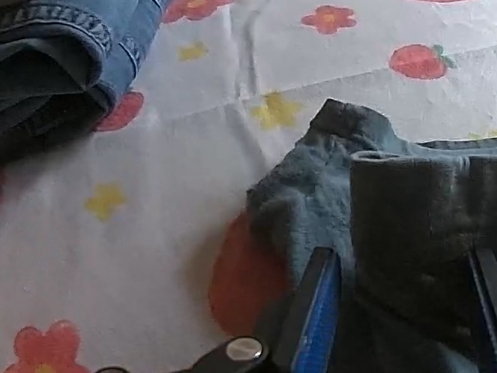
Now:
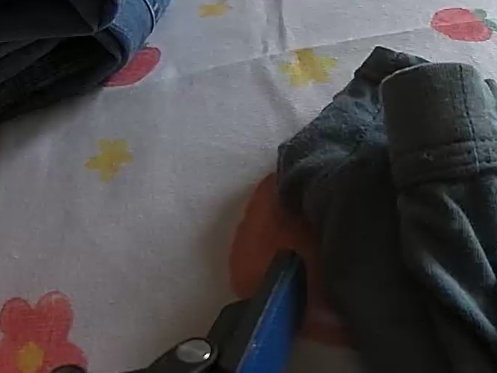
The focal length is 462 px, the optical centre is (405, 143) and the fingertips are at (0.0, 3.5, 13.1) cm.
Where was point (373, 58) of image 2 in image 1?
[325, 110]
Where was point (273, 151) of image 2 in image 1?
[243, 194]
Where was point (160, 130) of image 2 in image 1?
[147, 173]
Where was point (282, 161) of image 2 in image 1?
[250, 204]
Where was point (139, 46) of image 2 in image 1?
[124, 92]
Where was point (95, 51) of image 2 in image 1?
[85, 102]
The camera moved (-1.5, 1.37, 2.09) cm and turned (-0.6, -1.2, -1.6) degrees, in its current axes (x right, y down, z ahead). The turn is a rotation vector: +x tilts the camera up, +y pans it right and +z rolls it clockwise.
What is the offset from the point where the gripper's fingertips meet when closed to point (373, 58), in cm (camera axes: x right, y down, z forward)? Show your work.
In image 1: (325, 110)
Lens distortion: small
Without the rotation = (325, 110) rotated by (0.6, 1.2, 1.6) degrees = (336, 103)
Parallax in y = 103 - 58 = 45 px
Pixels from centre = 103 - 143 = -40 px
Depth = (focal length · move down - pixels from centre · move ahead) / parallax = (462 · 1.37 - (-40) · 2.09) / 45 = (632.94 - (-83.6)) / 45 = 716.54 / 45 = 15.9 cm
Right of the camera = (x - centre x) · depth / focal length = (373 - 405) · 15.9 / 462 = -1.1 cm
Down from the camera = (y - centre y) · depth / focal length = (58 - 143) · 15.9 / 462 = -2.9 cm
From the fingertips = (right, down, depth) - fingertips = (-1.1, -2.9, 15.9) - (0.0, 3.5, 13.1) = (-1.1, -6.4, 2.8) cm
Would the fingertips close on that exact spot? no
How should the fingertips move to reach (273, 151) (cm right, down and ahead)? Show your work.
In image 1: (243, 194)
Lens distortion: too large to triangulate
Depth by eye ≈ 16.0 cm
Right of the camera = (x - centre x) · depth / focal length = (273 - 405) · 16.0 / 462 = -4.6 cm
Down from the camera = (y - centre y) · depth / focal length = (151 - 143) · 16.0 / 462 = 0.3 cm
From the fingertips = (right, down, depth) - fingertips = (-4.6, 0.3, 16.0) - (0.0, 3.5, 13.1) = (-4.6, -3.2, 2.9) cm
Would the fingertips close on that exact spot? no
